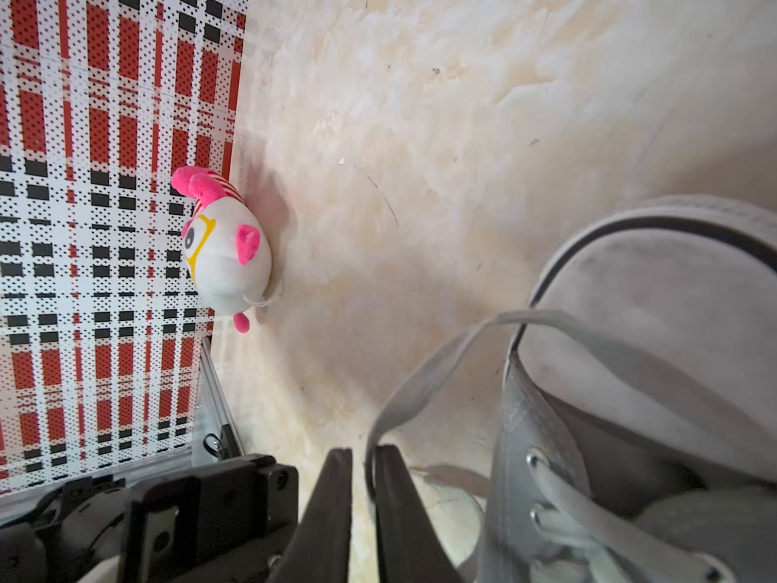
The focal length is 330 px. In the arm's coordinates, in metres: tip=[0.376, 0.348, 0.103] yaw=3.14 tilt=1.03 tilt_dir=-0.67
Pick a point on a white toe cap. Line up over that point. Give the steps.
White toe cap: at (671, 302)
Going straight down, the gripper lands at: (517, 417)
Gap right in the image ≈ 0.061 m
Gap up in the image ≈ 0.046 m
Image right, in the arm's axes = (cos(yaw), sin(yaw)) = (cos(3.14), sin(3.14)) = (-1.000, 0.002)
Image up, in the arm's axes = (-sin(yaw), cos(yaw)) = (-0.002, -1.000)
Move = gap right × image right + gap up × image up = 0.061 × (-1.000, 0.002) + 0.046 × (-0.002, -1.000) = (-0.061, -0.046) m
New position = tip + move = (0.376, 0.348) + (-0.061, -0.046) = (0.315, 0.302) m
Length of the move = √((-0.061)² + (-0.046)²) = 0.076 m
Lined up before the move (within 0.02 m)? 0.076 ≥ 0.02, so no
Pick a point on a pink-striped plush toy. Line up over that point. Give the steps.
Pink-striped plush toy: at (225, 252)
Going straight down, the gripper lands at: (517, 417)
Gap right in the image ≈ -0.262 m
Gap up in the image ≈ 0.103 m
Image right, in the arm's axes = (cos(yaw), sin(yaw)) = (cos(3.14), sin(3.14)) = (-1.000, 0.002)
Image up, in the arm's axes = (-sin(yaw), cos(yaw)) = (-0.002, -1.000)
Move = gap right × image right + gap up × image up = -0.262 × (-1.000, 0.002) + 0.103 × (-0.002, -1.000) = (0.262, -0.104) m
New position = tip + move = (0.376, 0.348) + (0.262, -0.104) = (0.638, 0.244) m
Length of the move = √(0.262² + (-0.104)²) = 0.282 m
Lined up before the move (within 0.02 m)? 0.282 ≥ 0.02, so no
